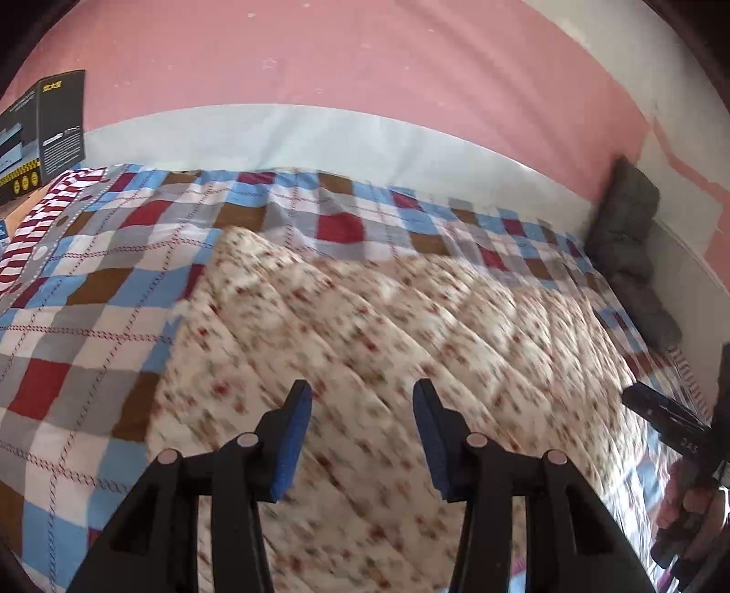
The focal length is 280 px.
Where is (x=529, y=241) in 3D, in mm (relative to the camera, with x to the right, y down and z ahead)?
(439, -188, 621)

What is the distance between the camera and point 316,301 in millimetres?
190

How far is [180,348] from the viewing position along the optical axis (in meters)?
0.146

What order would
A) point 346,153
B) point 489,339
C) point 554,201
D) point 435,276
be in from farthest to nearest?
1. point 554,201
2. point 346,153
3. point 435,276
4. point 489,339

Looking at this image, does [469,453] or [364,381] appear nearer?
[469,453]

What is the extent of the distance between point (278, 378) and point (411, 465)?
0.085 meters

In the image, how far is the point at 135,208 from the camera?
32.1cm

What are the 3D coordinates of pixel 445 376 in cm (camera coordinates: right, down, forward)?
(5.0, 3.7, 15.9)

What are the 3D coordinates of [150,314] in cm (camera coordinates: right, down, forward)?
(-21.8, 0.0, 23.2)

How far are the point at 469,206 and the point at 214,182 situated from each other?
580mm

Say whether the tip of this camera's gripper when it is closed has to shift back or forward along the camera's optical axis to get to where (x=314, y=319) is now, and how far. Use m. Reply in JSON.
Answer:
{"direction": "forward", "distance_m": 0.049}

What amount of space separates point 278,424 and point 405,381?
3.42 inches

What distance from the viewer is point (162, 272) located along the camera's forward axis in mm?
273

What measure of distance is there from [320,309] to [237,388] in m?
0.075

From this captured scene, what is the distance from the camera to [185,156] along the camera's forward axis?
44.7cm

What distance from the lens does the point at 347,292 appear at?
0.656 feet

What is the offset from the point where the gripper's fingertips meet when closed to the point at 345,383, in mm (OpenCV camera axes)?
(-8, 3, 20)

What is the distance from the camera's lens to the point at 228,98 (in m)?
0.393

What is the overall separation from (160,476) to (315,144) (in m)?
0.600

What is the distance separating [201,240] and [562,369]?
0.429m

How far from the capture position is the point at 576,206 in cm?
66.3

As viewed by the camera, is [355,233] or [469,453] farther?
[355,233]

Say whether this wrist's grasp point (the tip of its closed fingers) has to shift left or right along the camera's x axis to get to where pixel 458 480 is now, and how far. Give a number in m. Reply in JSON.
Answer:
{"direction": "right", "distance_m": 0.027}

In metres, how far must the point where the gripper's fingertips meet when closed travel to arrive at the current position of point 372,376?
0.024

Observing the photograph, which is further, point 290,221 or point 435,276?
point 290,221

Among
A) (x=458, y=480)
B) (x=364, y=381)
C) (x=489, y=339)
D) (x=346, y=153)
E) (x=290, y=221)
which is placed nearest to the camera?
(x=458, y=480)

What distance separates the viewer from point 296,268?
0.692 ft
